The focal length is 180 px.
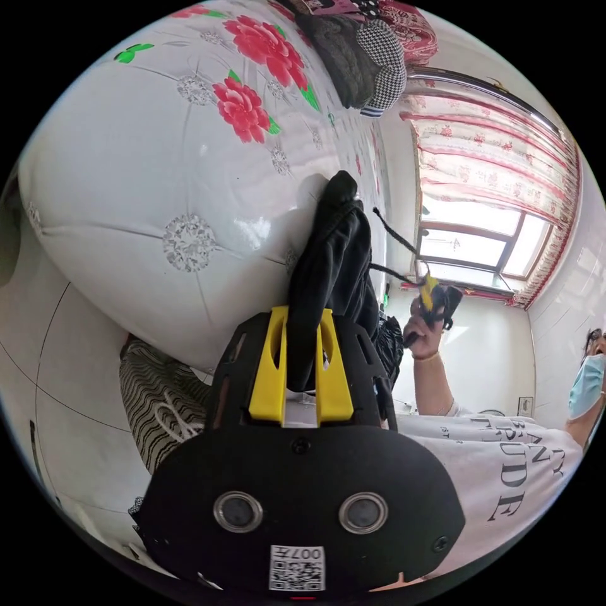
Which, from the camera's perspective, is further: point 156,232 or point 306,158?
point 306,158

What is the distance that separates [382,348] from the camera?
1.101 metres

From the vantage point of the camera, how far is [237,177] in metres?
0.114

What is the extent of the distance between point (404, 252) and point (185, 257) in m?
2.737

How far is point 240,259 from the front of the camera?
134mm

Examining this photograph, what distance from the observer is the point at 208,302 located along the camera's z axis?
115mm

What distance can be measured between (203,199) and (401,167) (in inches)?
84.20

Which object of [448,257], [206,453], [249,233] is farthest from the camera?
[448,257]

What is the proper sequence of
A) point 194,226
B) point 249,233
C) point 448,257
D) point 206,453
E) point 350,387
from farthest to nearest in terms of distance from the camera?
point 448,257, point 249,233, point 194,226, point 350,387, point 206,453

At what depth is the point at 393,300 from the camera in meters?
2.801

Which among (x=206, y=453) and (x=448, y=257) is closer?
(x=206, y=453)

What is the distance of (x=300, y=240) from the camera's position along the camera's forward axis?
0.711 feet

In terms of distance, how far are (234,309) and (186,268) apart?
5.2 cm

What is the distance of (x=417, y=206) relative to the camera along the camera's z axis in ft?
5.330

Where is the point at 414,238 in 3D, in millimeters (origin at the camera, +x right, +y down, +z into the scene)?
(1440, -945, 2001)

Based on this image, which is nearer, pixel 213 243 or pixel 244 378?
pixel 244 378

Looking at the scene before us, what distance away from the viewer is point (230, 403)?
0.206ft

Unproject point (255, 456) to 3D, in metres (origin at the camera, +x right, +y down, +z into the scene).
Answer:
(-0.016, 0.045, 0.042)

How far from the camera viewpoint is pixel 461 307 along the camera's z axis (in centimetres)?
220.6

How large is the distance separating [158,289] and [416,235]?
260.3 centimetres

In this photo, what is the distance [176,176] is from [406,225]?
247.6 cm

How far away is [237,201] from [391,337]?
4.169 ft

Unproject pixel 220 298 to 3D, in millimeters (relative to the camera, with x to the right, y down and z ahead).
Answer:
(-64, -8, 124)
